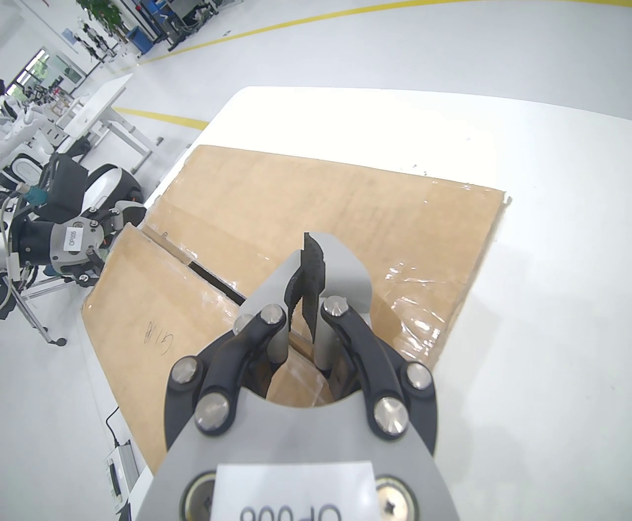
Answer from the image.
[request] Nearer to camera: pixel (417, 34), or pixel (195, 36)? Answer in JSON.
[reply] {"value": "pixel (417, 34)"}
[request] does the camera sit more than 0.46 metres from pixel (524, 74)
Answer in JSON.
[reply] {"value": true}
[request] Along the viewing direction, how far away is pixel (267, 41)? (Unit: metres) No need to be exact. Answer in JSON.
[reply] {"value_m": 2.3}
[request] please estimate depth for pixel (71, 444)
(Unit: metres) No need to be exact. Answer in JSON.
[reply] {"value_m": 1.2}
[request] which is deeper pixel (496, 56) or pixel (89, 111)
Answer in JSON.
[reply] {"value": "pixel (89, 111)"}
